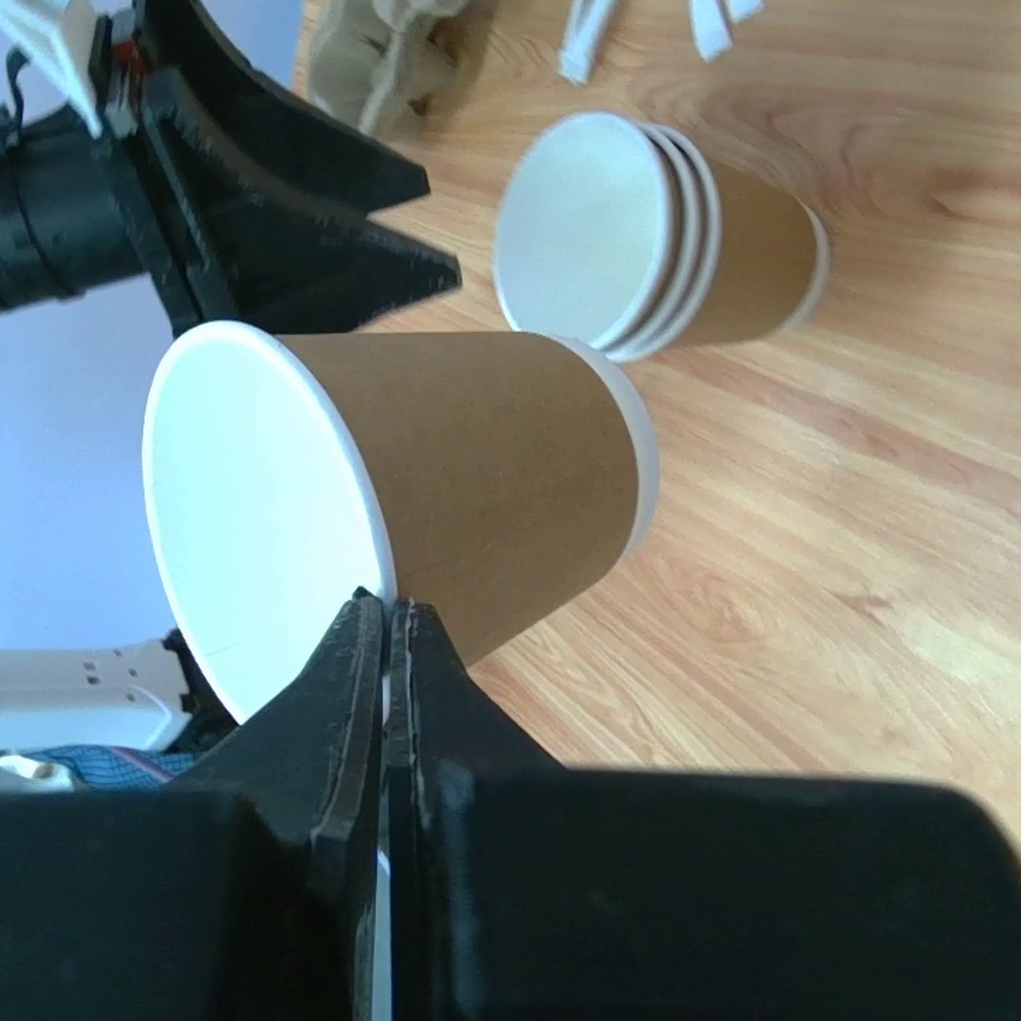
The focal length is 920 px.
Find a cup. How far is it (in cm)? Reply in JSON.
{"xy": [426, 465], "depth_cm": 15.1}
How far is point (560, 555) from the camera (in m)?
0.180
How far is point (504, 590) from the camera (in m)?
0.167
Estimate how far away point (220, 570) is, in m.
0.196
